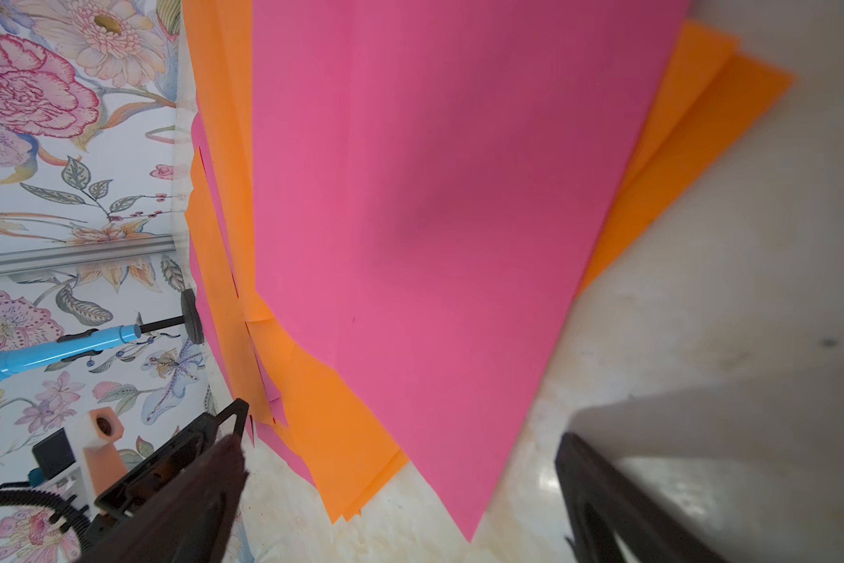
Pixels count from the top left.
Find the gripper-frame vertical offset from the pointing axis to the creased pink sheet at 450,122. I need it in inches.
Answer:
It's 3.3 in up in the gripper's frame.
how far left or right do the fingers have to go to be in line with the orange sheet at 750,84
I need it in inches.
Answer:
2.4 in to the right.
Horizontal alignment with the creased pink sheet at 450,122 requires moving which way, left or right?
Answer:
My answer: right.
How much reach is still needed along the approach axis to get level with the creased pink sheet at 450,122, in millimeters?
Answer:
47 mm more.
